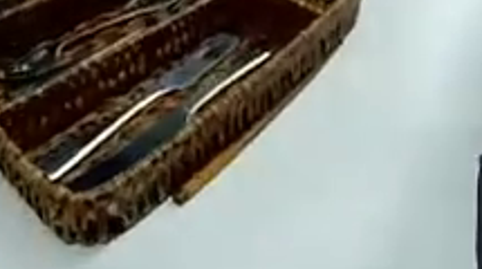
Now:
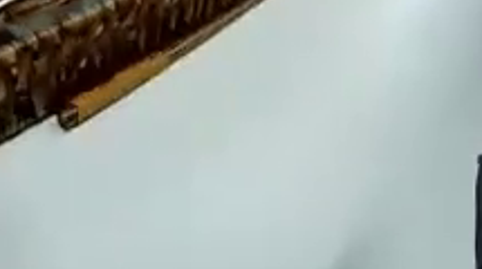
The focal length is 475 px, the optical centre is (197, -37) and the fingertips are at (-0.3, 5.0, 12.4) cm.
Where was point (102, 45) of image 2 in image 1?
[197, 148]
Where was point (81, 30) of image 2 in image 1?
[185, 141]
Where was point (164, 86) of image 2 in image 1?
[242, 167]
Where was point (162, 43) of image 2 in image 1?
[236, 136]
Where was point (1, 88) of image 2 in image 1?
[141, 185]
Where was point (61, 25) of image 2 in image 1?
[173, 141]
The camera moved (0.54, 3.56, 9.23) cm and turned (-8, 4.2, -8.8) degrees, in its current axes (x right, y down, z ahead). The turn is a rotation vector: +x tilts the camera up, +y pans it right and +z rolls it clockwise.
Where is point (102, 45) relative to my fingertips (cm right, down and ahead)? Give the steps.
Same point in image 1: (197, 148)
Lens distortion: significant, but it mostly cancels in the depth
With the camera's turn undone = (197, 148) rotated by (8, -4.2, 8.8) degrees = (141, 71)
Parallax in x = 141 − 102 = 39 px
Pixels from centre = 141 − 197 = -56 px
Depth = (focal length × move right − pixels from centre × move ahead) ÷ parallax = (475 × 0.54 − (-56) × 9.23) ÷ 39 = (256.5 − (-516.88)) ÷ 39 = 773.38 ÷ 39 = 19.8 cm
Right of the camera ≈ -4.1 cm
Down from the camera ≈ 3.5 cm
From the fingertips = (right, down, depth) − fingertips = (-4.1, 3.5, 19.8) − (-0.3, 5.0, 12.4) = (-3.8, -1.5, 7.4) cm
Between the fingers? no
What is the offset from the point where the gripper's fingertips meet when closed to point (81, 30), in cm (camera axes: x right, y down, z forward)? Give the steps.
Same point in image 1: (185, 141)
Lens distortion: small
With the camera's turn undone = (185, 141) rotated by (8, -4.2, 8.8) degrees = (130, 63)
Parallax in x = 130 − 81 = 49 px
Pixels from centre = 130 − 197 = -67 px
Depth = (focal length × move right − pixels from centre × move ahead) ÷ parallax = (475 × 0.54 − (-67) × 9.23) ÷ 49 = (256.5 − (-618.41)) ÷ 49 = 874.91 ÷ 49 = 17.9 cm
Right of the camera ≈ -4.5 cm
Down from the camera ≈ 2.6 cm
From the fingertips = (right, down, depth) − fingertips = (-4.5, 2.6, 17.9) − (-0.3, 5.0, 12.4) = (-4.2, -2.4, 5.5) cm
Between the fingers? no
